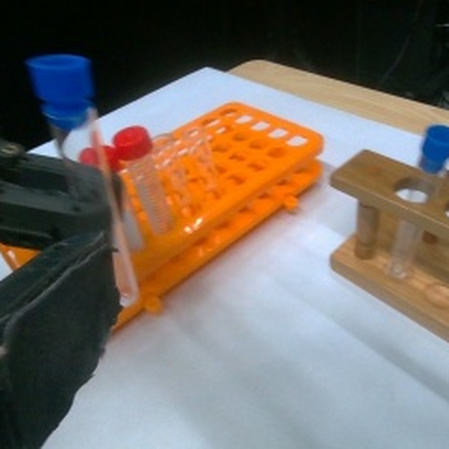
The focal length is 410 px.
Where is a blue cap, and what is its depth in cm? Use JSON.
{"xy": [442, 139], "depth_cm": 18.9}
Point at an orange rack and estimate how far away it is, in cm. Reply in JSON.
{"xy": [264, 148], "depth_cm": 33.5}
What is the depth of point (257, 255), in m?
0.314
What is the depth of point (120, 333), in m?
0.275
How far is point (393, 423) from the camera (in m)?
0.213
